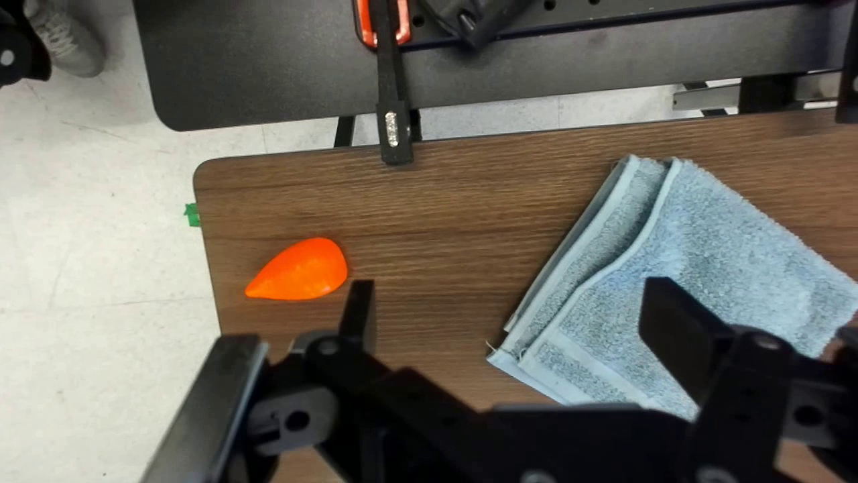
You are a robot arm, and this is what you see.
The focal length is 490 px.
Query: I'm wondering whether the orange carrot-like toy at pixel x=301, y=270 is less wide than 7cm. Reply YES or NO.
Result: YES
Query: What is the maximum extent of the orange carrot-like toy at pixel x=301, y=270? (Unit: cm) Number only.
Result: 7.2
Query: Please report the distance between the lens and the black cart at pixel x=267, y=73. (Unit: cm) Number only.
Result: 34.8
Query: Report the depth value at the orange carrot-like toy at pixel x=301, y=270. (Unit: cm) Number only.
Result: 33.7
